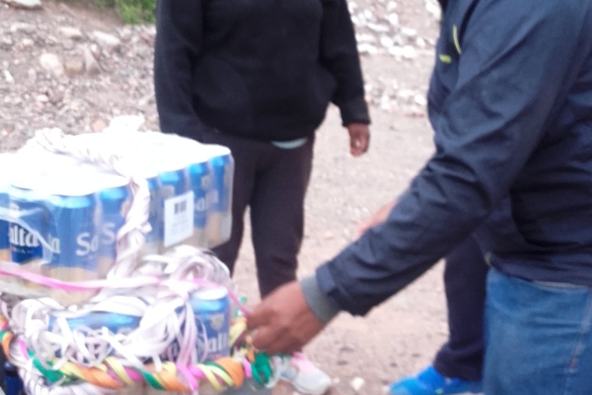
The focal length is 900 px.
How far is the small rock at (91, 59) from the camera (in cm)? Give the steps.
Opposite edges: (86, 44), (92, 74)
Physical span ≈ 25.0 cm
Span in pixels = sqrt((92 - 86)^2 + (74 - 44)^2) = 31 px
Distance = focal length * physical span / span in pixels = 900 * 25.0 / 31 = 725.8 cm
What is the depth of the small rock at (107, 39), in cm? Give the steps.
Opposite edges: (90, 35), (121, 45)
Physical span ≈ 28.2 cm
Span in pixels = sqrt((121 - 90)^2 + (45 - 35)^2) = 33 px
Distance = focal length * physical span / span in pixels = 900 * 28.2 / 33 = 769.1 cm
